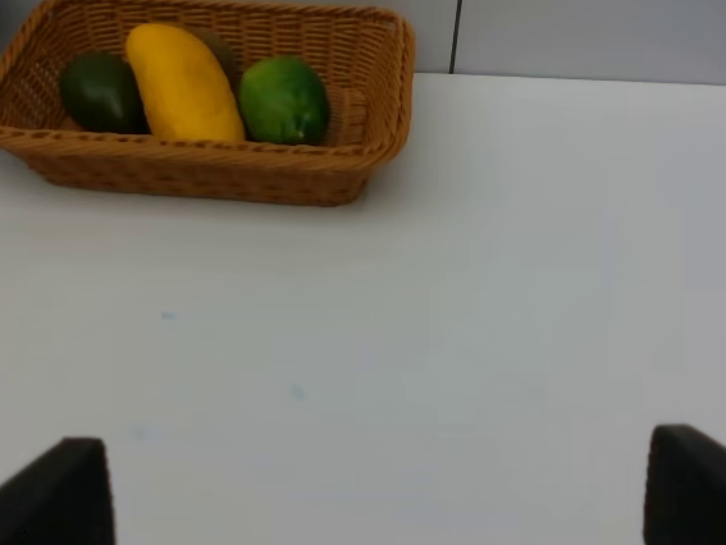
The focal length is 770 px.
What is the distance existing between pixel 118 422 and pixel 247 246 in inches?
5.88

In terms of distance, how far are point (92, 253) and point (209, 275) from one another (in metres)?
0.08

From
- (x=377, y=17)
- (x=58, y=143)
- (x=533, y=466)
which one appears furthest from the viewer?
(x=377, y=17)

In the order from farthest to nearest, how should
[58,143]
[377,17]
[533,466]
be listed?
[377,17] > [58,143] > [533,466]

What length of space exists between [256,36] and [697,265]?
0.36 metres

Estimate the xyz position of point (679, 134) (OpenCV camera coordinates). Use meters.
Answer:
(0.246, -0.107, 0.610)

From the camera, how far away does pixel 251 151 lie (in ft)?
1.59

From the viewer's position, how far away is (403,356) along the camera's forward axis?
1.491ft

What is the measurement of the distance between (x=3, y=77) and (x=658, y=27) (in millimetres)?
491

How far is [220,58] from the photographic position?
57.1 centimetres

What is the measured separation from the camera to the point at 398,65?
0.55 m

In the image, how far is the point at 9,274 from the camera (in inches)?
19.43

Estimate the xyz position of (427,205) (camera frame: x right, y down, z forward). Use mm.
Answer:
(45, -48, 547)

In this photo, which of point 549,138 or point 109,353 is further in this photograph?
point 549,138

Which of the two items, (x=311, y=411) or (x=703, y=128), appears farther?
(x=703, y=128)

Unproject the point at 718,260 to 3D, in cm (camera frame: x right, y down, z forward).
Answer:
(23.3, -0.8, 51.4)

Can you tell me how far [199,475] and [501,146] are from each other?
342mm

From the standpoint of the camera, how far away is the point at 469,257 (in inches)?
20.17

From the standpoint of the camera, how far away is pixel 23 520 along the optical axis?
0.10m

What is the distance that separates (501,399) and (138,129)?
0.32 meters

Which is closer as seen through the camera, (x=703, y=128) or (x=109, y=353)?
(x=109, y=353)

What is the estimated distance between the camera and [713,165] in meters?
0.58

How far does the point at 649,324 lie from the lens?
476mm
